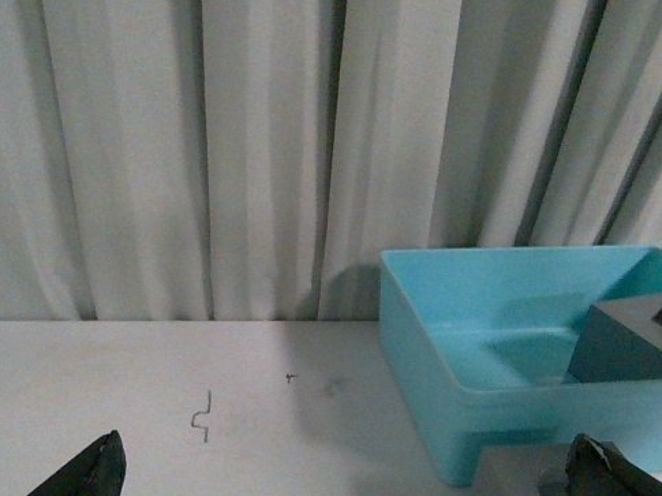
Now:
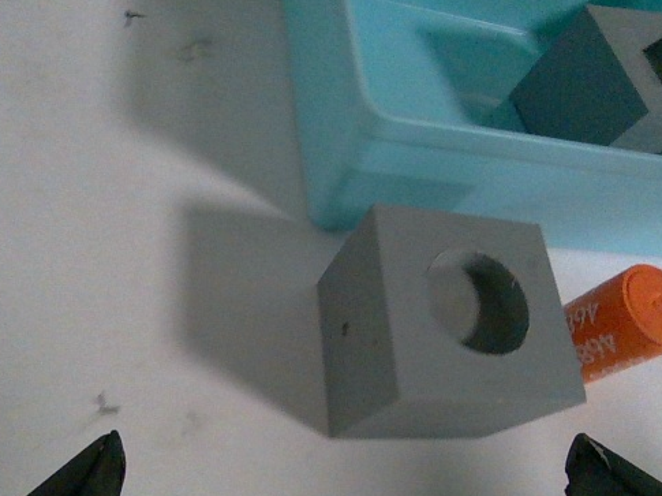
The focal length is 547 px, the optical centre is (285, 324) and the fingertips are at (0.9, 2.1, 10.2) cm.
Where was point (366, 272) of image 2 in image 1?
out of view
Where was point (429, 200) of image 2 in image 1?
[524, 442]
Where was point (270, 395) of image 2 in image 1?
out of view
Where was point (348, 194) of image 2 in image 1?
[464, 453]
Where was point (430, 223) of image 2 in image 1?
[529, 452]
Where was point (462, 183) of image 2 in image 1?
[546, 427]
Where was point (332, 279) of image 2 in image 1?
out of view
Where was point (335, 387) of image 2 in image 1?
out of view
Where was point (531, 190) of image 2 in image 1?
[600, 422]
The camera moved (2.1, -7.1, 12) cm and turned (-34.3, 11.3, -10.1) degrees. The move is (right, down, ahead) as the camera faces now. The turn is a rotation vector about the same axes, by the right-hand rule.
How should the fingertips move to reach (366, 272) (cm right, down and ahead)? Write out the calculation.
In image 1: out of view, so can't triangulate
Depth by eye ≈ 24.7 cm
Right of the camera = (x − centre x) × depth / focal length = (366 − 285) × 24.7 / 547 = 3.7 cm
Down from the camera = (y − centre y) × depth / focal length = (272 − 324) × 24.7 / 547 = -2.3 cm
Offset = (right, down, depth) − fingertips = (3.7, -2.3, 24.7) − (0.9, 2.1, 10.2) = (2.8, -4.4, 14.5) cm
Is that point where the fingertips would close? no
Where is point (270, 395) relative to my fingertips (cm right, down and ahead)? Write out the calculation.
In image 1: out of view, so can't triangulate
Depth by eye ≈ 27.8 cm
Right of the camera = (x − centre x) × depth / focal length = (270 − 285) × 27.8 / 547 = -0.8 cm
Down from the camera = (y − centre y) × depth / focal length = (395 − 324) × 27.8 / 547 = 3.6 cm
Offset = (right, down, depth) − fingertips = (-0.8, 3.6, 27.8) − (0.9, 2.1, 10.2) = (-1.7, 1.5, 17.6) cm
Is that point where the fingertips would close? no
